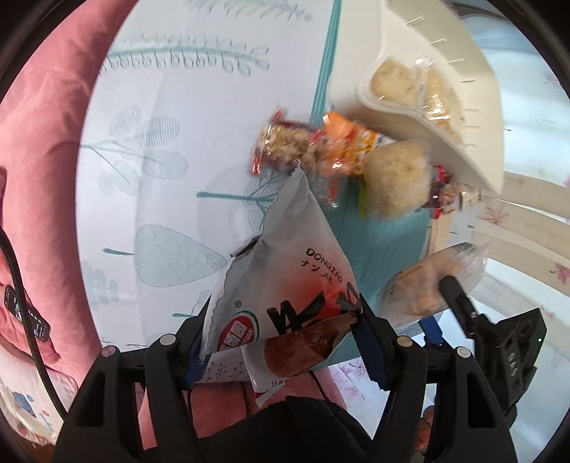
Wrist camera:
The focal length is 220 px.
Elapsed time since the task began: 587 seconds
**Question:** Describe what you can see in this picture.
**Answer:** A black gripper holds a shiny silver and red packet above a pale cloth printed with leaves and sprigs, with more packets and a pale container nearby.

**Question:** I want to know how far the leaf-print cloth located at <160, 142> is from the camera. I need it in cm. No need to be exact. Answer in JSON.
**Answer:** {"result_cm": 14}

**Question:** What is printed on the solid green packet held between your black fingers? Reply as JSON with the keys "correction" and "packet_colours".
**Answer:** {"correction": "The packet between the fingers isn't solid green.", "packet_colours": ["silver", "red"]}

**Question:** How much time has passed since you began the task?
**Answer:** 587 seconds have passed since the task began.

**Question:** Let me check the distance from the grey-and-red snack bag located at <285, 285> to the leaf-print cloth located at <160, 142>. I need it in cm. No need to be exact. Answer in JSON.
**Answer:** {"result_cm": 15}

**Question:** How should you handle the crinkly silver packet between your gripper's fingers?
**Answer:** Hold it gently so that the thin packet isn't crushed or torn.

